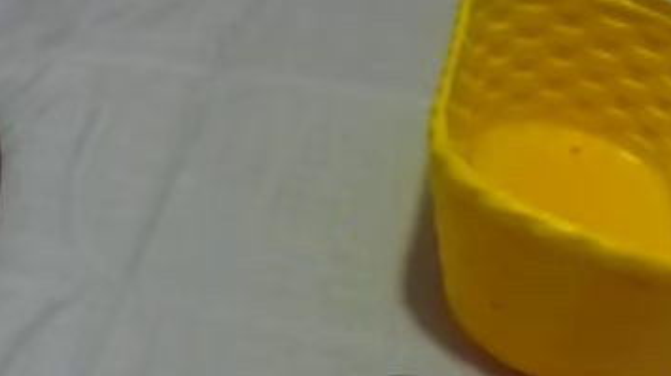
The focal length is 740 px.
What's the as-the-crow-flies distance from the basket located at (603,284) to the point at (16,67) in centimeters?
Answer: About 37.5 cm
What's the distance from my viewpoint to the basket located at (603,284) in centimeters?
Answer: About 24.5 cm
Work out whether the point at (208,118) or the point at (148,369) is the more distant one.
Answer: The point at (208,118)
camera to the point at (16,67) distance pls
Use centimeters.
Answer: About 43.8 cm
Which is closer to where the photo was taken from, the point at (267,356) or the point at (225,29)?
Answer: The point at (267,356)
